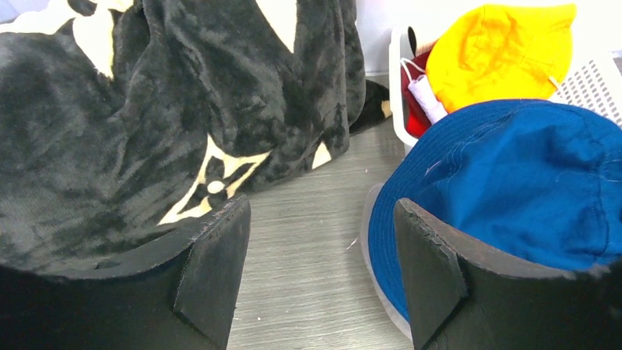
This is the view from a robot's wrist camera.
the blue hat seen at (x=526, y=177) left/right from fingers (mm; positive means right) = +140
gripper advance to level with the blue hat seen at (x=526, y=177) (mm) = 58
